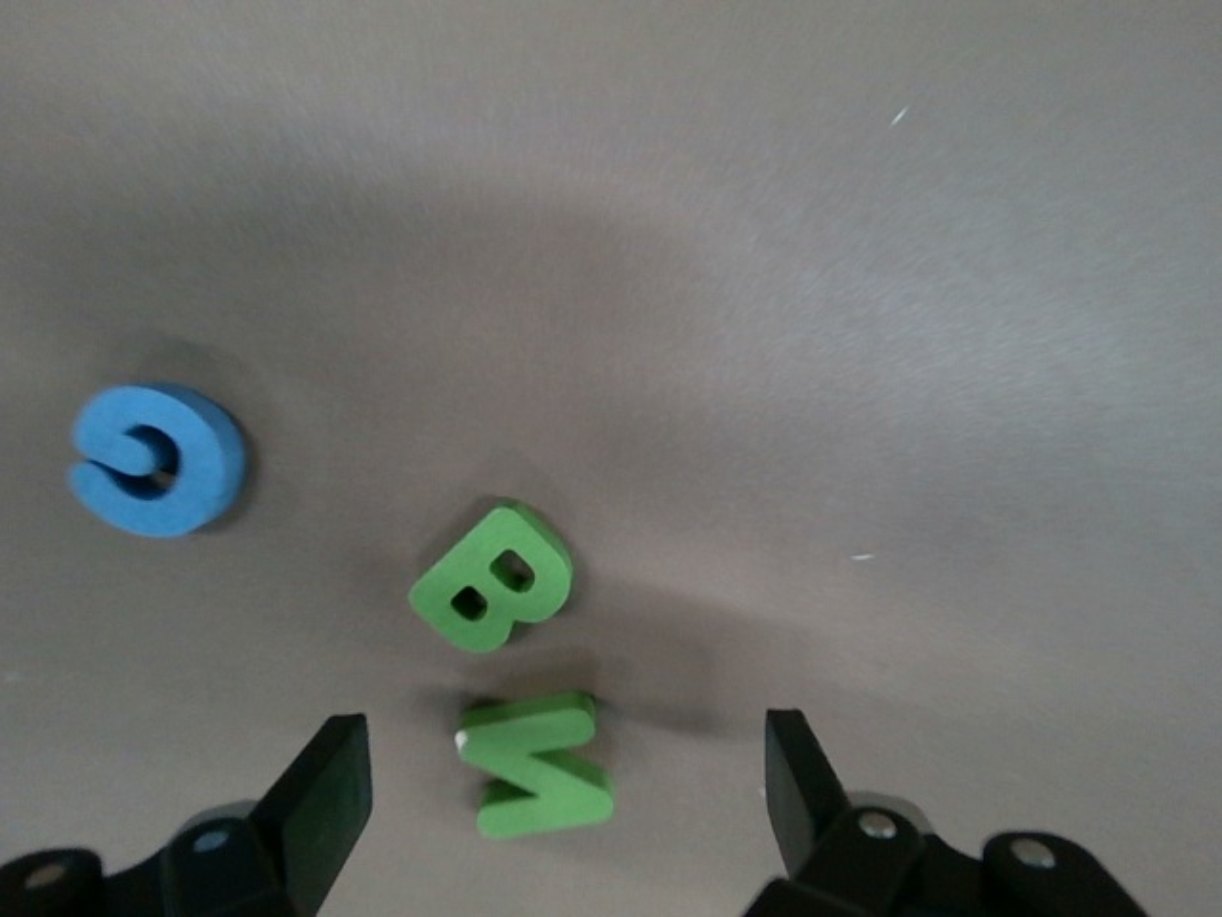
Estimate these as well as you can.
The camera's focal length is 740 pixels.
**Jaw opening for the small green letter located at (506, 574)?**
0.031 metres

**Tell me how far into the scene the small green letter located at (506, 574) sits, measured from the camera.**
0.154 metres

